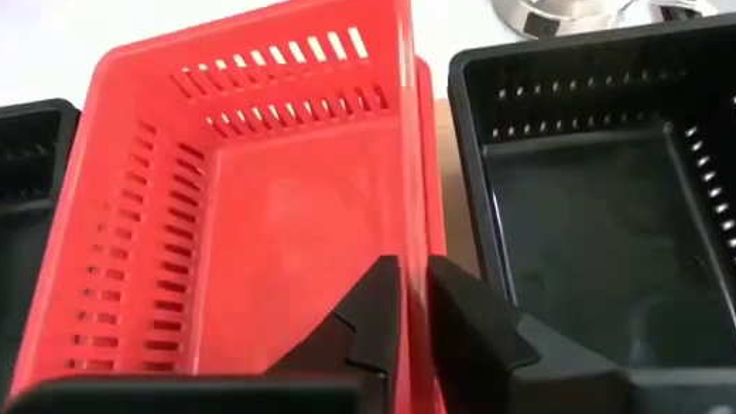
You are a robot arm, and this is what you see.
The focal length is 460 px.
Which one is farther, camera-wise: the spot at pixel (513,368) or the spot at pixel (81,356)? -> spot at pixel (81,356)
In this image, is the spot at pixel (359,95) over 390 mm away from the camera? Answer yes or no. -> no
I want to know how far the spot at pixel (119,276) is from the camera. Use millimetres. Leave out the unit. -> 173
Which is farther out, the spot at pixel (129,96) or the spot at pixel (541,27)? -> spot at pixel (541,27)
